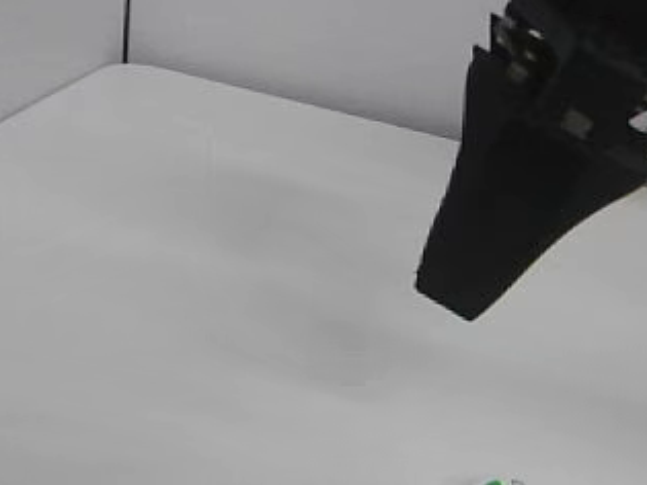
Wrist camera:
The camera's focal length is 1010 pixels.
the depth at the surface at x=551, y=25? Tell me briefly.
Looks like 0.274 m.
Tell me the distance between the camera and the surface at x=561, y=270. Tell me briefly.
I'd say 0.532 m.
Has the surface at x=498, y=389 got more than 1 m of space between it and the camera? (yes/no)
No.
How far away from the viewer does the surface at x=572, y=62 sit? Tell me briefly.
It's roughly 0.270 m from the lens.
